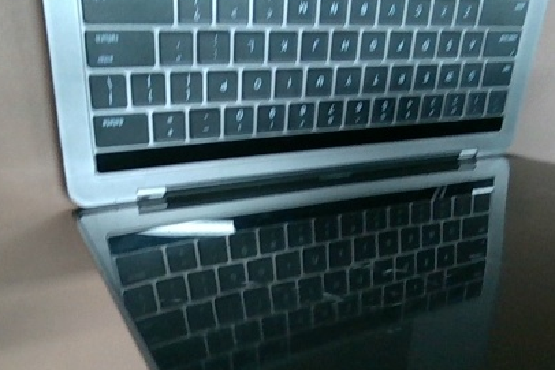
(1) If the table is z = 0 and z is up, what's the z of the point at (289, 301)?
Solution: Its height is 13.4 cm.
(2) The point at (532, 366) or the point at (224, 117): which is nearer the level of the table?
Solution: The point at (224, 117) is lower.
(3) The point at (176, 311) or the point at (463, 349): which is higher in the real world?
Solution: It's the point at (463, 349).
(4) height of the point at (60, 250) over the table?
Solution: It's 0.0 cm up.
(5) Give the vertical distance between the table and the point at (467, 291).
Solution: Its height is 15.5 cm.
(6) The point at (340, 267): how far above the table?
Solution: It's 11.9 cm up.
